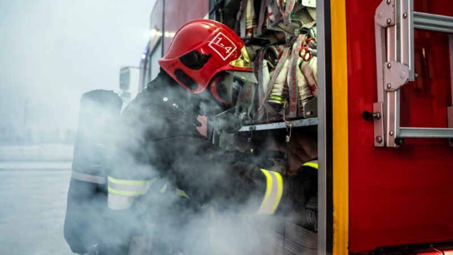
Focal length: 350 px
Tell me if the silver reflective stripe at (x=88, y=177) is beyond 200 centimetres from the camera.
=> No
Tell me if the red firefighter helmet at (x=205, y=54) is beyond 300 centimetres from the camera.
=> No
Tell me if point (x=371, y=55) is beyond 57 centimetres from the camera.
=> Yes
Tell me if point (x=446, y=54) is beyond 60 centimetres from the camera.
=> Yes
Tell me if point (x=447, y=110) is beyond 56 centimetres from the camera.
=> Yes
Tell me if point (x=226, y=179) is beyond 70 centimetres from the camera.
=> Yes
